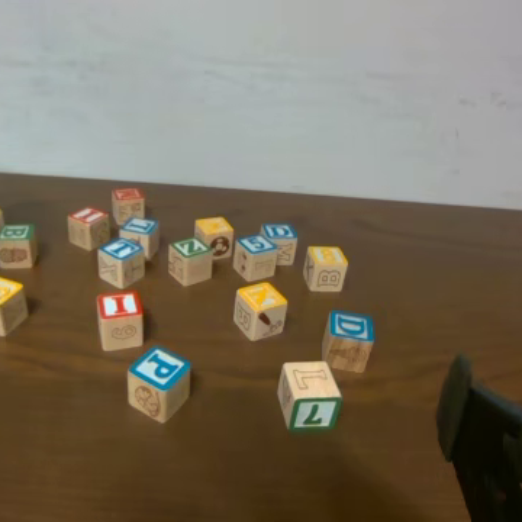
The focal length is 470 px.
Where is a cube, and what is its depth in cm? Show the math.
Position in the image: (161, 370)
Endpoints: (144, 412), (173, 353)
Apparent size = √((173 − 144)² + (412 − 353)²) = 66 px
True size ≈ 4.1 cm
Depth = focal length × true size ÷ apparent size = 470 × 4.1 ÷ 66 = 29.2 cm
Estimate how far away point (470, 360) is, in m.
0.362
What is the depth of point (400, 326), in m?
0.393
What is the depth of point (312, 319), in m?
0.394
